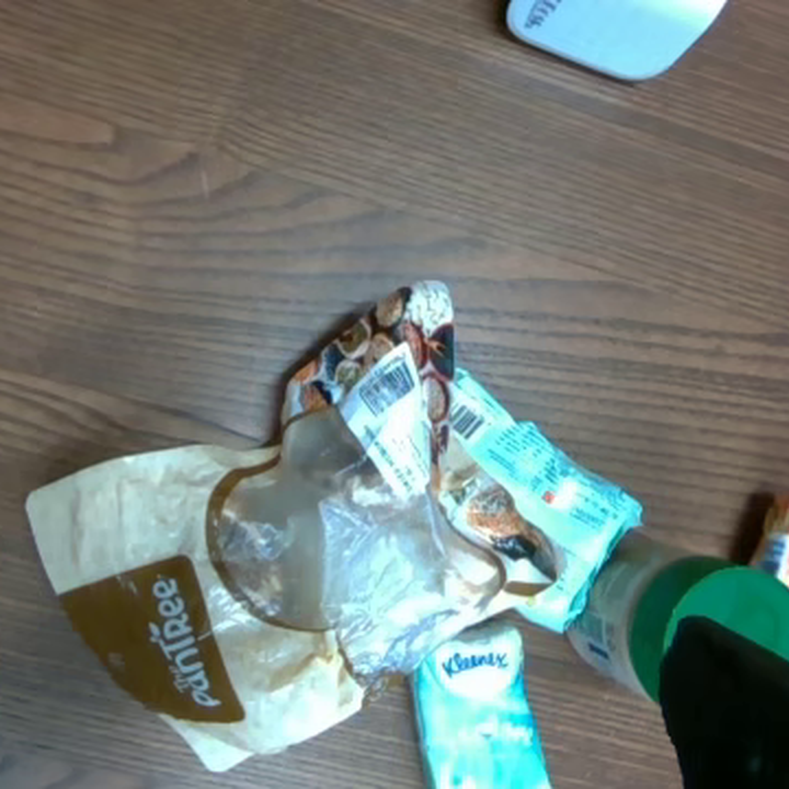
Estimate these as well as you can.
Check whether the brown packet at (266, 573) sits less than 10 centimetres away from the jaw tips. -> No
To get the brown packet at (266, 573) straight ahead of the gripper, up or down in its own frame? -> Down
